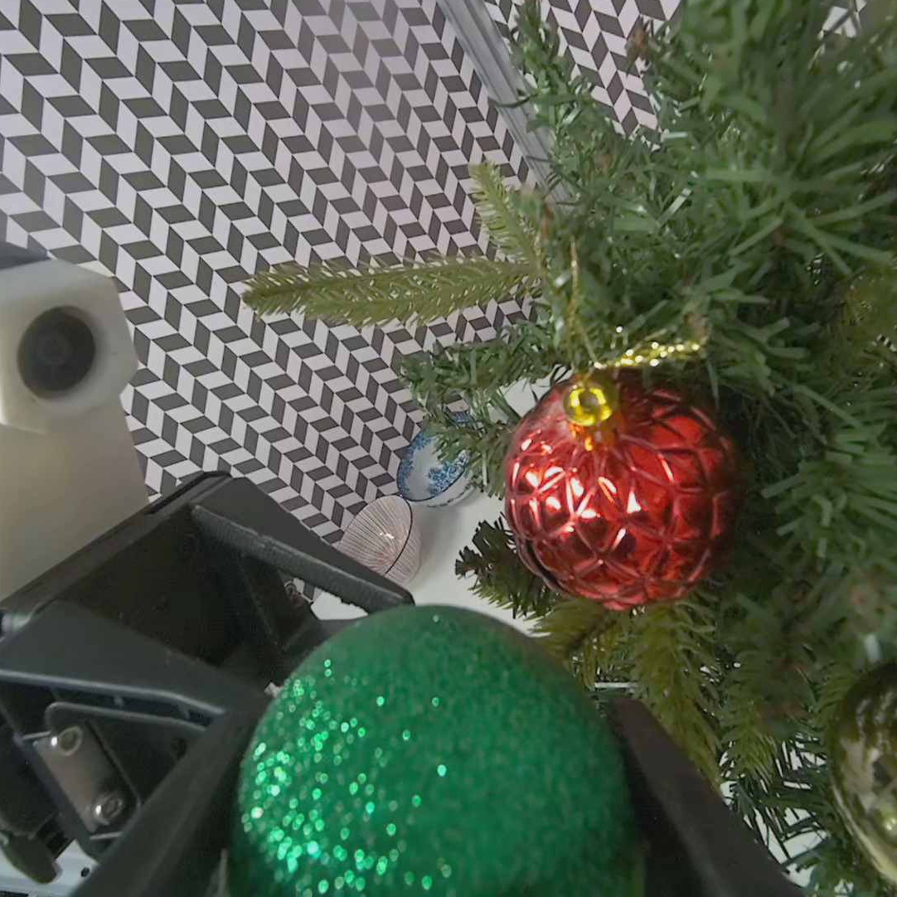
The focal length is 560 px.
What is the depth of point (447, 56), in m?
0.691
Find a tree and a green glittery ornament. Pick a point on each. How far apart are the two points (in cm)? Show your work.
Tree: at (846, 245), depth ≈ 9.5 cm
Green glittery ornament: at (431, 770), depth ≈ 6.8 cm
Offset in the image plane ≈ 9.9 cm
Depth offset = 9.5 - 6.8 = 2.7 cm
Total distance = √(offset in the image plane² + depth offset²) = √(9.9² + 2.7²) = 10.3 cm
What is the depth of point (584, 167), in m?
0.164
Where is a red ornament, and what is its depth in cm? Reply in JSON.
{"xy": [618, 459], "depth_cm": 12.0}
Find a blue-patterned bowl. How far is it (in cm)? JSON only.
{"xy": [431, 484], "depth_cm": 68.8}
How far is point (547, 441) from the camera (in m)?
0.132
